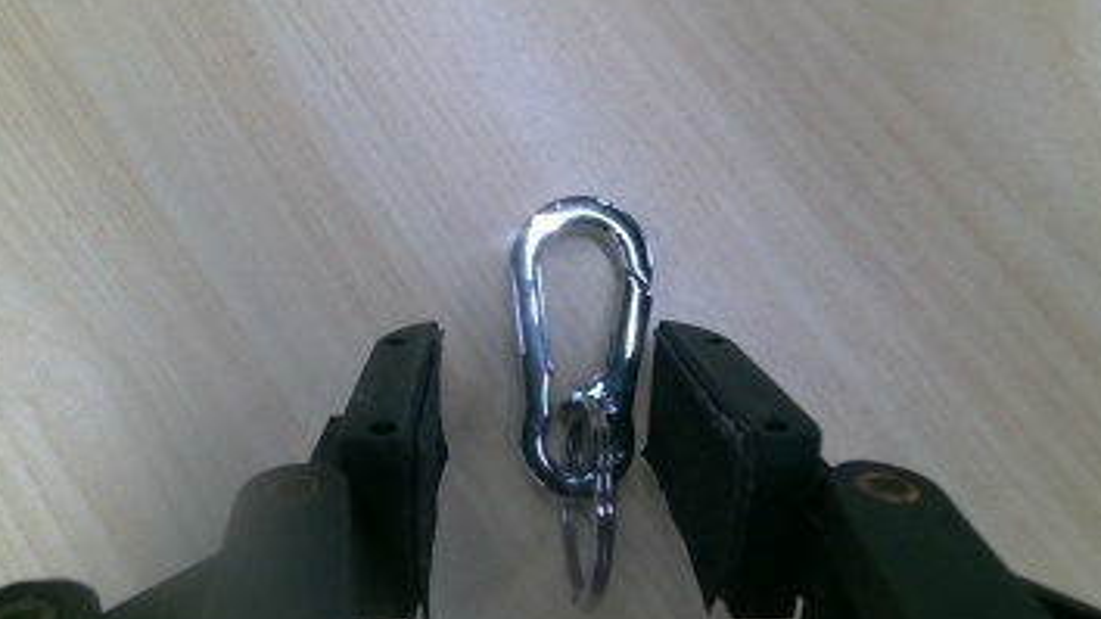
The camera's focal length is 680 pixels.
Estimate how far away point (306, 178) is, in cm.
11.8
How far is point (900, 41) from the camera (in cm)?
11.6
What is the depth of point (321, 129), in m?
0.118
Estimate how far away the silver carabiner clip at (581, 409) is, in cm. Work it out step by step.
Actual size ≈ 7.0 cm
Edges: (581, 197), (581, 601)
Size in pixels = 601 − 197 = 404 px
Distance = focal length × actual size / size in pixels = 680 × 7.0 / 404 = 11.8 cm
